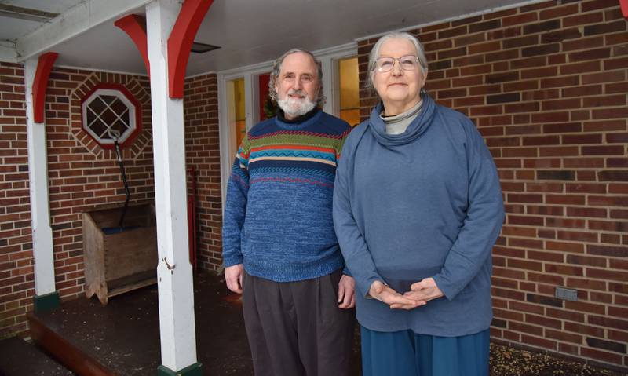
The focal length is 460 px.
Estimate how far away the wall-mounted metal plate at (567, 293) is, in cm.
292.6
